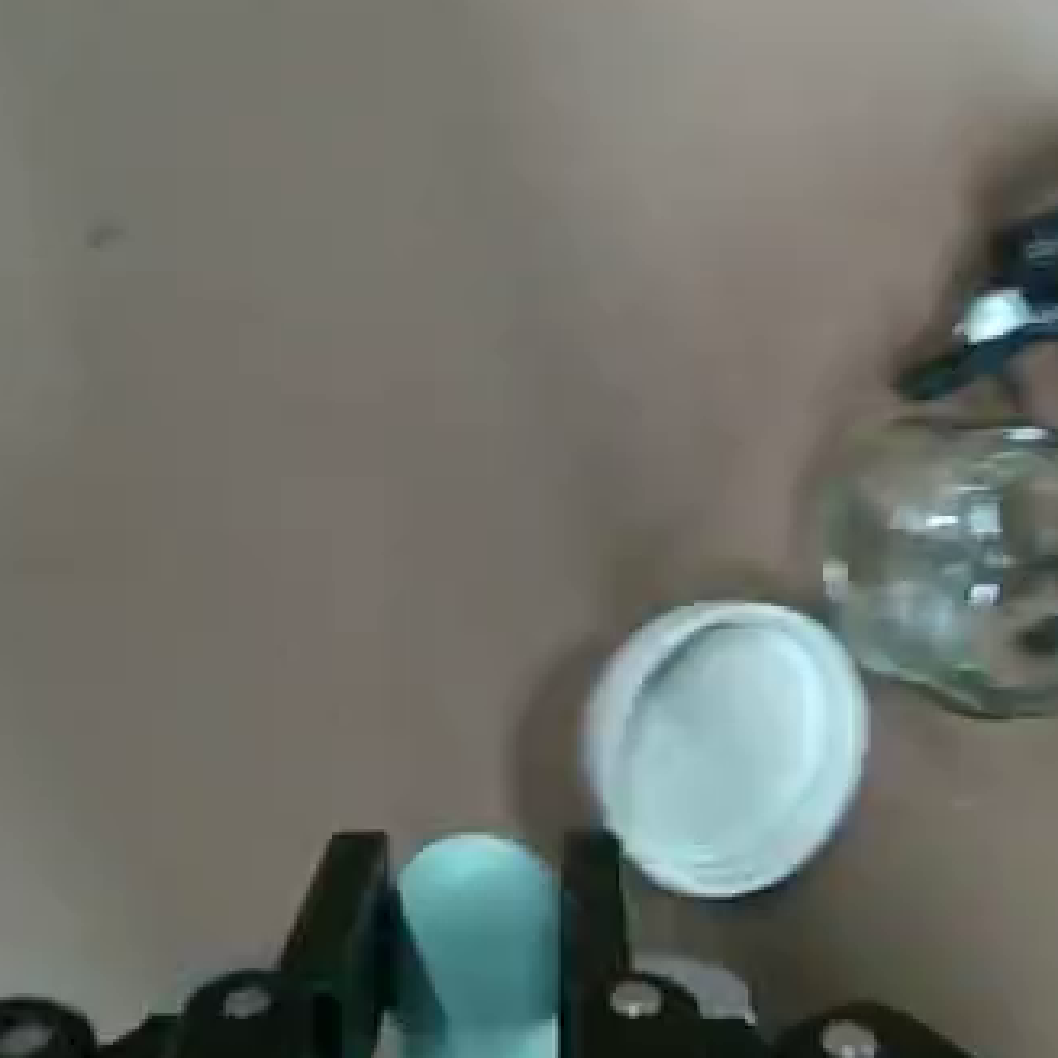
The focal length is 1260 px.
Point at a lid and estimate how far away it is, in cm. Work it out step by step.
Pixel: (727, 711)
Edges: (725, 604), (725, 895)
Size in pixels = 895 - 604 = 291 px
Real size ≈ 8.4 cm
Depth = focal length × real size / size in pixels = 1260 × 8.4 / 291 = 36.4 cm
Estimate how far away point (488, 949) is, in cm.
14.0
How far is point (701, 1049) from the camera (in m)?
0.103
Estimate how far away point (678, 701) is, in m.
0.351
